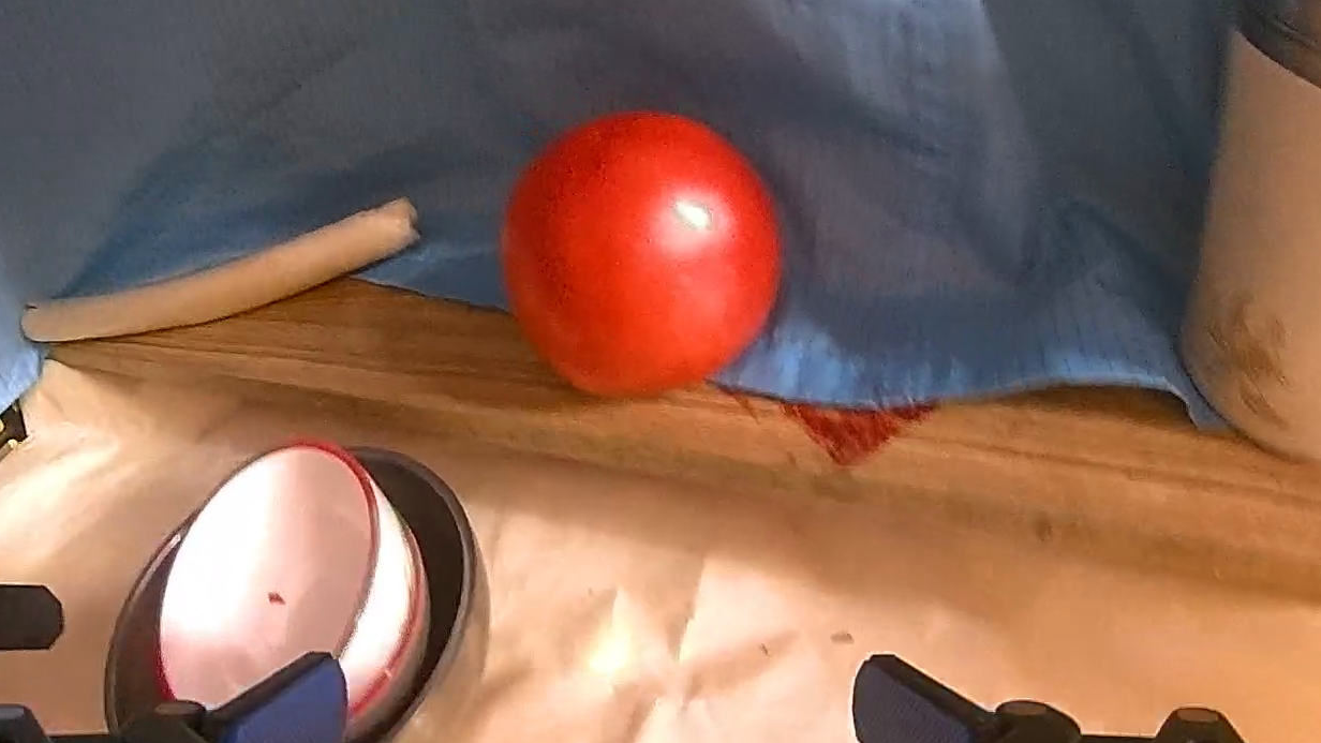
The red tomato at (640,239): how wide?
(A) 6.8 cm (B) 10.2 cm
A
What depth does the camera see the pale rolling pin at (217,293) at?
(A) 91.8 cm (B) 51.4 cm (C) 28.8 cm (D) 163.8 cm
C
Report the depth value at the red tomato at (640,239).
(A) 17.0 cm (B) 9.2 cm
A
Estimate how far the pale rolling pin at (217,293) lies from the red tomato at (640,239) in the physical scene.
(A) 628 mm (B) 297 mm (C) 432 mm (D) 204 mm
D
